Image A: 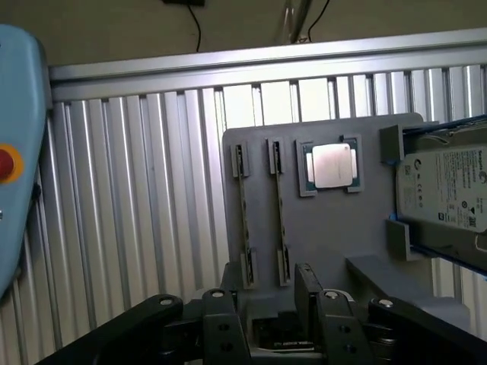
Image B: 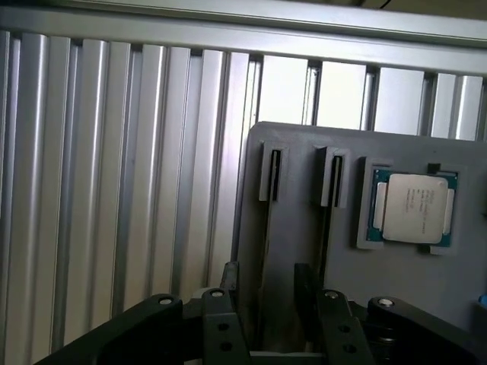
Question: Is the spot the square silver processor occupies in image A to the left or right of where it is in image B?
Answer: Left.

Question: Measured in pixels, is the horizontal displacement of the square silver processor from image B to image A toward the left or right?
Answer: Left.

